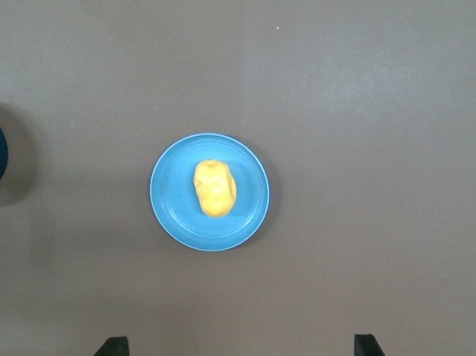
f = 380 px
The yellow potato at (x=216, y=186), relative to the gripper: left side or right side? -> left
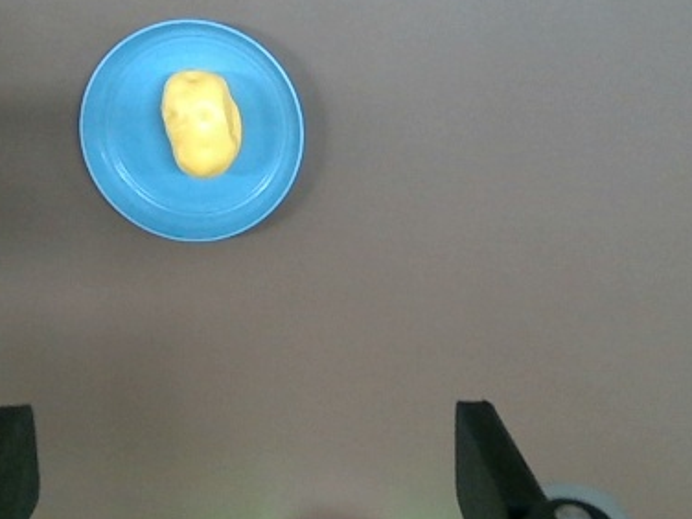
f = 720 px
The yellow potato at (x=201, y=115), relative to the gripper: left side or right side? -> left
